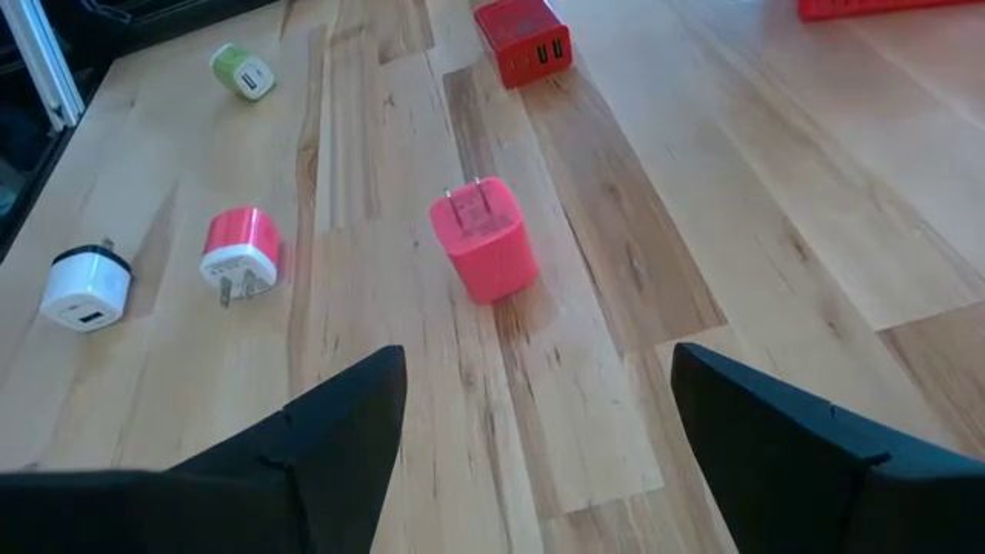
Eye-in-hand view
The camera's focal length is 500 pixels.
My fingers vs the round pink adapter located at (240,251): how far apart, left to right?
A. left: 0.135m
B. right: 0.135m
A.
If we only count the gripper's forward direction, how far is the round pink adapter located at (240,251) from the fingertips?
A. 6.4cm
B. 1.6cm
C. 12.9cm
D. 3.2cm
C.
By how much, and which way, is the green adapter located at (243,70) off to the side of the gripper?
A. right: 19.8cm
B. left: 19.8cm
B.
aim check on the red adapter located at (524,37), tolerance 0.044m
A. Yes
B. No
B.
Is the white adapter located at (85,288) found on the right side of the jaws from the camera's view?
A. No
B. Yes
A.
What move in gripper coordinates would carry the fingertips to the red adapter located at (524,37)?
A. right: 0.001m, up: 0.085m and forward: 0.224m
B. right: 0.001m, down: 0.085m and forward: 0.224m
A.
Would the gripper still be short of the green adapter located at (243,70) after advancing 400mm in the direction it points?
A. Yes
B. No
B.
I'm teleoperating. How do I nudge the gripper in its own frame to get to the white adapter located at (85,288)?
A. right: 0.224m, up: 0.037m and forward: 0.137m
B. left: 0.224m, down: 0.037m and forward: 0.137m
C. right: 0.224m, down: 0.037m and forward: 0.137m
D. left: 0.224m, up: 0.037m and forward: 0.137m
B.
